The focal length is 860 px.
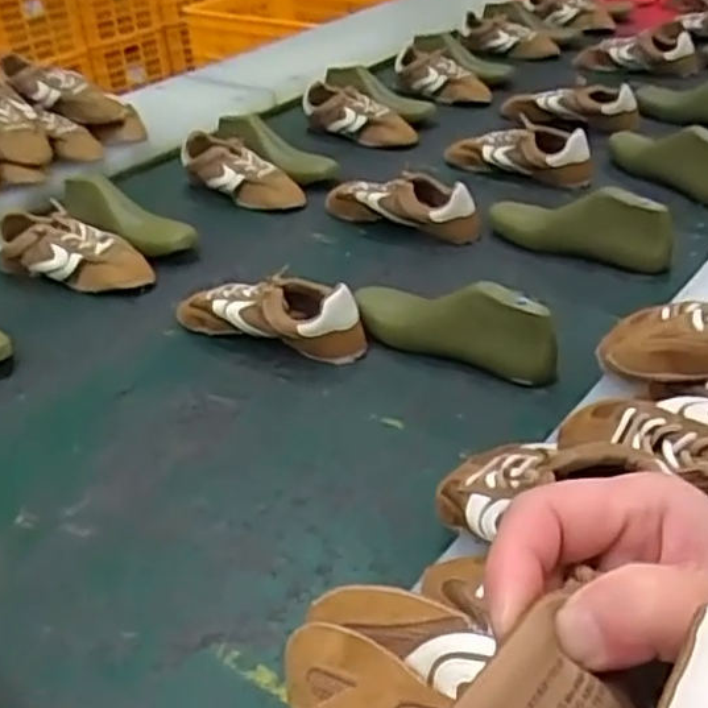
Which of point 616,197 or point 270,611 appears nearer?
point 270,611

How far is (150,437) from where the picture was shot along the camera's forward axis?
2.581ft

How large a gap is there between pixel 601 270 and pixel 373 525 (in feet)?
1.63

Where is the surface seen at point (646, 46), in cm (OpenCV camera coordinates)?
(57.0, -59.8, 167.0)

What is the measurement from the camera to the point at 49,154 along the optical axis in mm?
1203

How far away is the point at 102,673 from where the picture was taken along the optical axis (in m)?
0.57

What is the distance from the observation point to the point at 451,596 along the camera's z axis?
51.1cm

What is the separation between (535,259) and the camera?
40.88 inches

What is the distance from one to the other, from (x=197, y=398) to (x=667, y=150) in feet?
2.50

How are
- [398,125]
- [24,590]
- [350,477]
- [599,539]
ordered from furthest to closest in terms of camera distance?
1. [398,125]
2. [350,477]
3. [24,590]
4. [599,539]

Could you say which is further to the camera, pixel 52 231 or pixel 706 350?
pixel 52 231

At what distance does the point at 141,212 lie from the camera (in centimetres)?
109.1

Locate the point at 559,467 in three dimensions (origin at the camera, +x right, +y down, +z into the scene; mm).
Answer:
(124, 68, 513)

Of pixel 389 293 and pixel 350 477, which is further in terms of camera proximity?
pixel 389 293

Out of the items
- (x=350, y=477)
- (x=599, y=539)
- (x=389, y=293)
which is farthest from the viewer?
(x=389, y=293)

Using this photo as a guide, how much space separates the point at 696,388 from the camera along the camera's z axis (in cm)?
59.9

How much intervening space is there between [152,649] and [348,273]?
578 millimetres

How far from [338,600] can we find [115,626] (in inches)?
8.22

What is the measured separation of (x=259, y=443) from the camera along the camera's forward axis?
2.490ft

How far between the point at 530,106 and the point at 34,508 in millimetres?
1066

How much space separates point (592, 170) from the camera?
121.5cm

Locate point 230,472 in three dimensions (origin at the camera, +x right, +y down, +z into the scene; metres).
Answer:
(-0.106, 0.102, 0.734)

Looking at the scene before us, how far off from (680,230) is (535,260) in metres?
0.20
